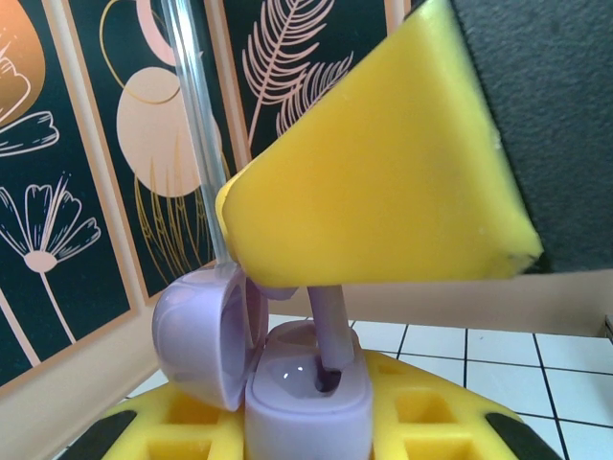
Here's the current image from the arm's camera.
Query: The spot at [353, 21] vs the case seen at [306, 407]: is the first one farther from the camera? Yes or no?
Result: yes
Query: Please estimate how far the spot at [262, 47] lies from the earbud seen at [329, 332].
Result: approximately 759 mm
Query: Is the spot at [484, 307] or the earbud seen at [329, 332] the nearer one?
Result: the earbud seen at [329, 332]
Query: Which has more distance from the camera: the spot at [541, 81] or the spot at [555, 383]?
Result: the spot at [555, 383]
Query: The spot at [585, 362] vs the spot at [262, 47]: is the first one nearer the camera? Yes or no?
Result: yes
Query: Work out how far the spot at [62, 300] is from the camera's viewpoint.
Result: approximately 553 mm
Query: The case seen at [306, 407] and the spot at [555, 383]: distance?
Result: approximately 569 mm
